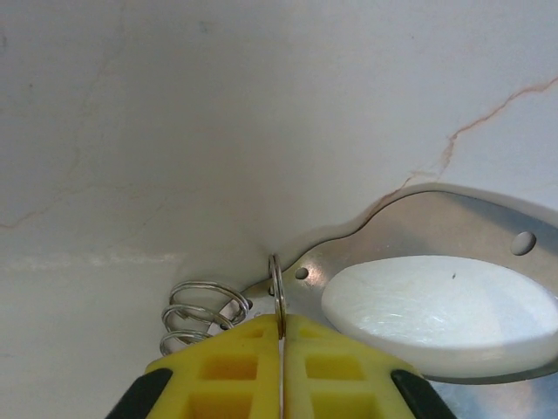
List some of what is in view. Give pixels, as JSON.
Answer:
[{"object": "thin split ring", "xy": [277, 289]}]

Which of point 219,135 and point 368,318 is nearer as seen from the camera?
point 219,135

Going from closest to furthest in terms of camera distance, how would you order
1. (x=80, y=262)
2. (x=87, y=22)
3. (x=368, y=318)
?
1. (x=87, y=22)
2. (x=80, y=262)
3. (x=368, y=318)

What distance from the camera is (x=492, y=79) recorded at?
0.292 feet

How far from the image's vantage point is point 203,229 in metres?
0.10

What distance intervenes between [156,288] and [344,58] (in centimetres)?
8.1

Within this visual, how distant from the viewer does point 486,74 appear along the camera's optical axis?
0.289ft

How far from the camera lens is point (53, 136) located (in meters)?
0.08

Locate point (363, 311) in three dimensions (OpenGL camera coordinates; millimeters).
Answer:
(29, -35, -117)

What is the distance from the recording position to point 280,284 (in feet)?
0.33

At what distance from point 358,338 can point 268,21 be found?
0.341 feet

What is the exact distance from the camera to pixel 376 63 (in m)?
0.08

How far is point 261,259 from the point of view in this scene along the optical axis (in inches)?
4.00

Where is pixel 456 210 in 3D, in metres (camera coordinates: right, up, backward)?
(0.055, 0.000, -0.105)

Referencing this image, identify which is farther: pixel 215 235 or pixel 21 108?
pixel 215 235

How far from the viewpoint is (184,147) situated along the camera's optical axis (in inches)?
3.32

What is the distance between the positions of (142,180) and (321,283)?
0.06m

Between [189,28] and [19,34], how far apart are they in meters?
0.03
